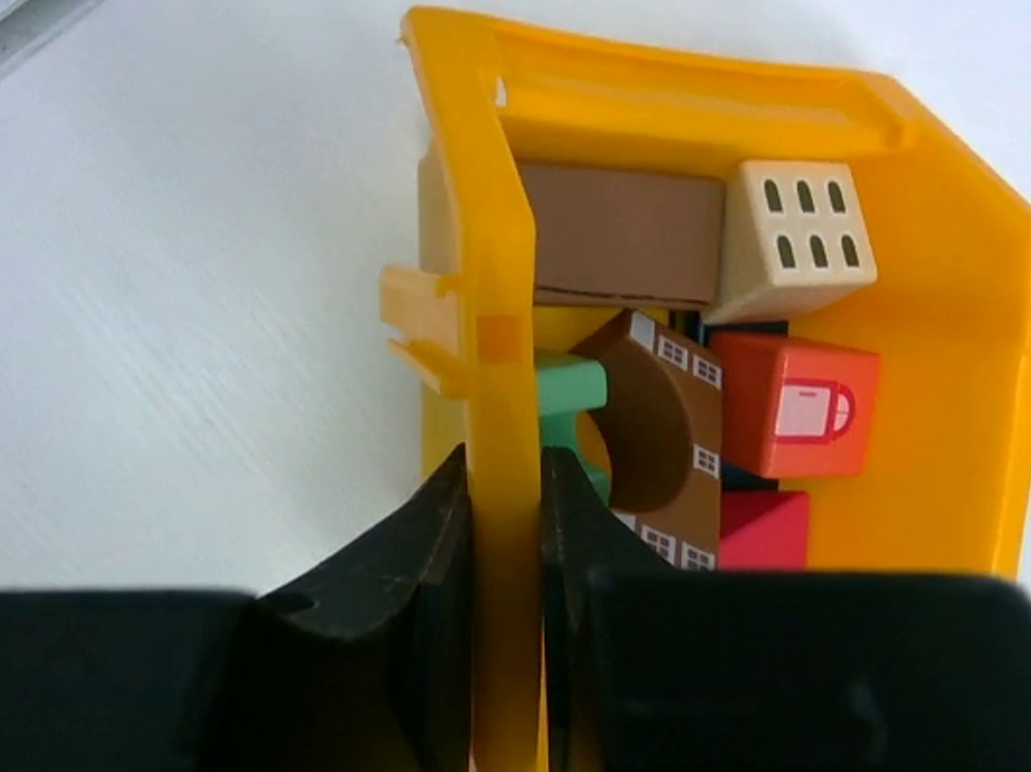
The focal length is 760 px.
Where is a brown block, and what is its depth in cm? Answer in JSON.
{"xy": [616, 215], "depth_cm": 18.4}
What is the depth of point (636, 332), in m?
0.189
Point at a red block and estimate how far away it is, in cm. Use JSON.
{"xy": [796, 396], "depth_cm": 19.3}
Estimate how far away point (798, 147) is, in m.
0.186
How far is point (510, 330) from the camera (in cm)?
11.6
